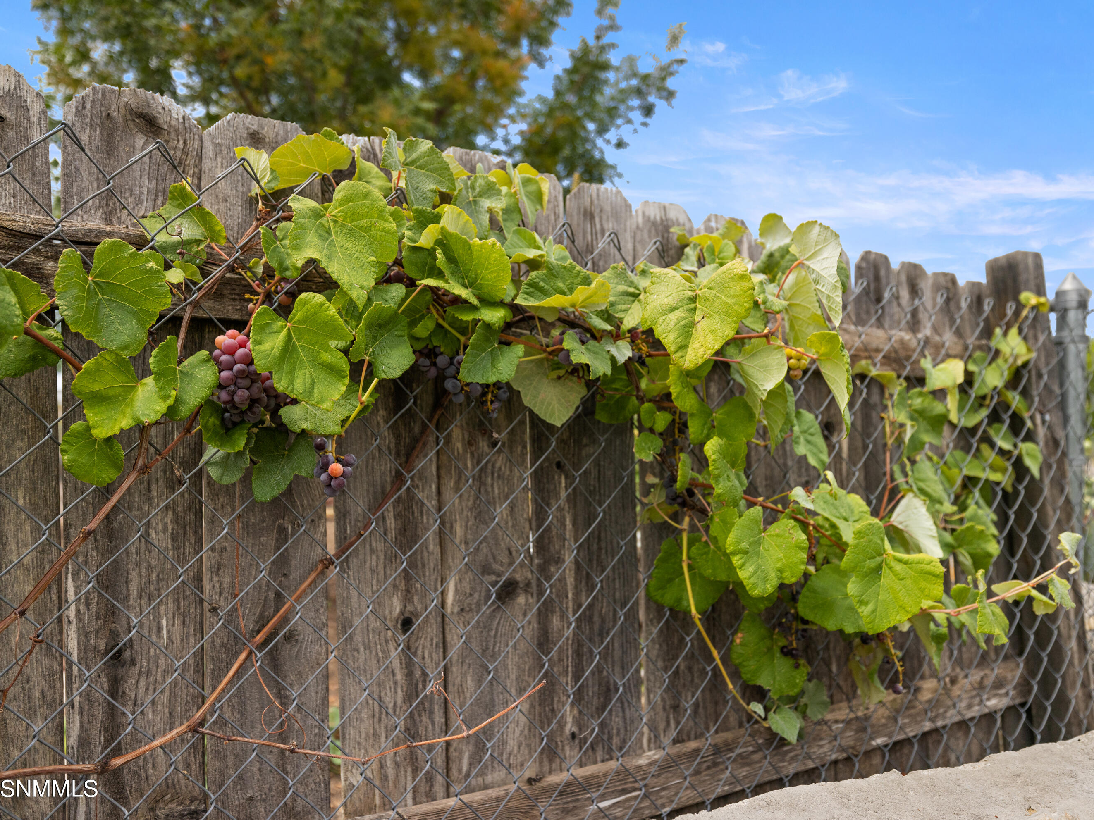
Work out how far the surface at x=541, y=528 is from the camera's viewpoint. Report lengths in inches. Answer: ~47.5 in.
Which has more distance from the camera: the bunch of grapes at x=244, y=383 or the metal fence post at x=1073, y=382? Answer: The metal fence post.
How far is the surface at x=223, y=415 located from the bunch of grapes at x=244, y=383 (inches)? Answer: ~2.1 in.
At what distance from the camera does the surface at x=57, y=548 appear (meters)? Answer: ~0.929 m.
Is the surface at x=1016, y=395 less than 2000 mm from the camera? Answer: Yes.
